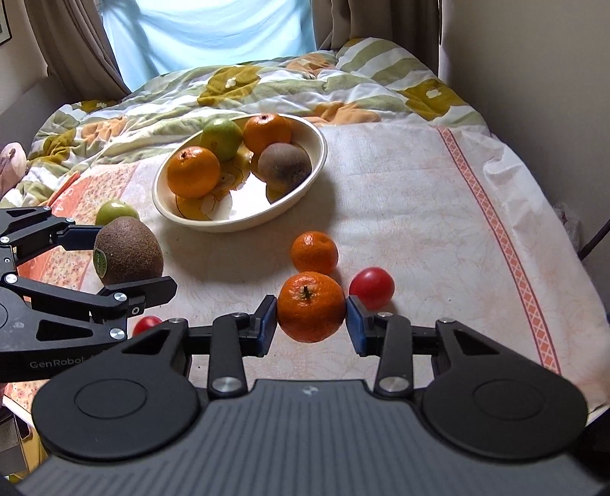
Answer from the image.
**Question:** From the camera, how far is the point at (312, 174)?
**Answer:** 26.1 cm

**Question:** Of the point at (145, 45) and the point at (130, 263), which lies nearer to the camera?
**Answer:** the point at (130, 263)

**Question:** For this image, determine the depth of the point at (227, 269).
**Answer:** 24.6 cm

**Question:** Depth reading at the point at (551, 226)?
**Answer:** 18.0 cm

